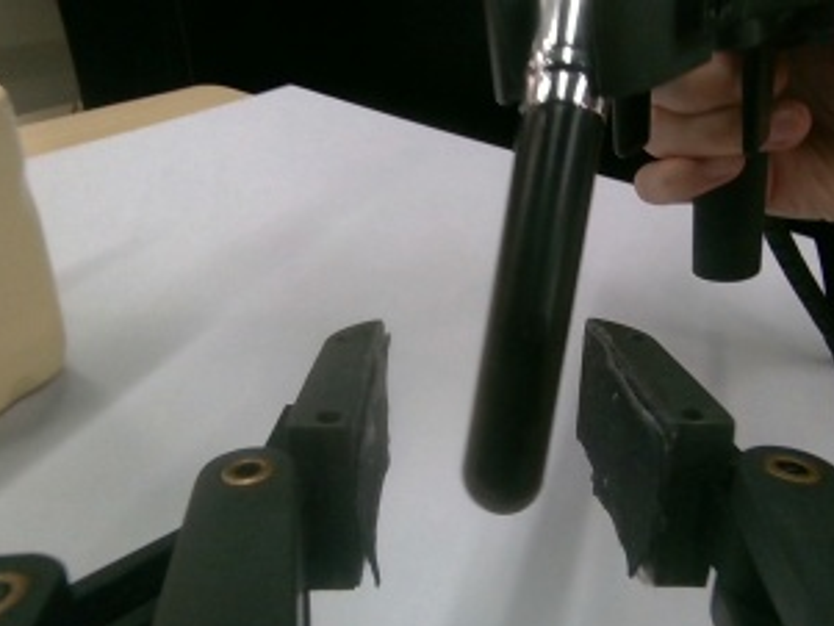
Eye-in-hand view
To fit around the glossy black handle located at (558, 142), the fingers should spread 0.014 m.
